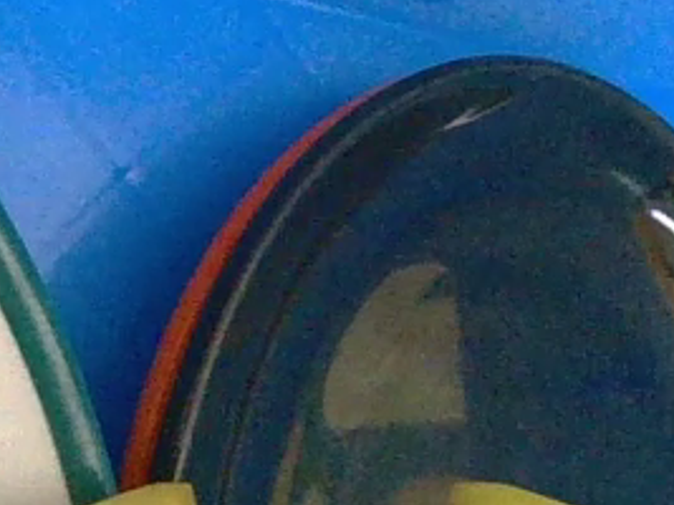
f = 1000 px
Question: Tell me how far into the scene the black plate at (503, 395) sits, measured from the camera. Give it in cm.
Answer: 14.7cm

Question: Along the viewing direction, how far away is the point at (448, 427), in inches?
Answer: 5.5in

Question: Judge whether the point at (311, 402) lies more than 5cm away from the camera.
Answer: Yes

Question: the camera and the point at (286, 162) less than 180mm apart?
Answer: Yes

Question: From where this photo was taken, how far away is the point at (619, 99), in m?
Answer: 0.156m

